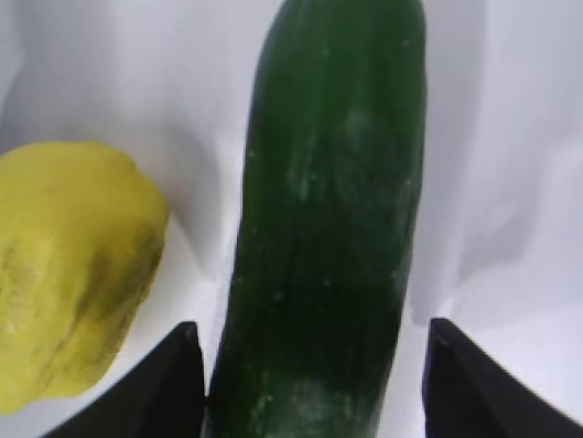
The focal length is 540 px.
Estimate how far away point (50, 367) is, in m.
0.12
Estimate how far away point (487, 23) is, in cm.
11.8
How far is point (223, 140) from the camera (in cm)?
13.9
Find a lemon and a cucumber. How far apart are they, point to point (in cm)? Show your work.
Lemon: at (53, 269), depth ≈ 10.5 cm
Cucumber: at (328, 276), depth ≈ 9.9 cm
Difference in the image plane ≈ 5.3 cm
Depth difference = 10.5 - 9.9 = 0.6 cm
Straight-line distance = sqrt(difference in the image plane^2 + depth difference^2) = sqrt(5.3^2 + 0.6^2) = 5.3 cm
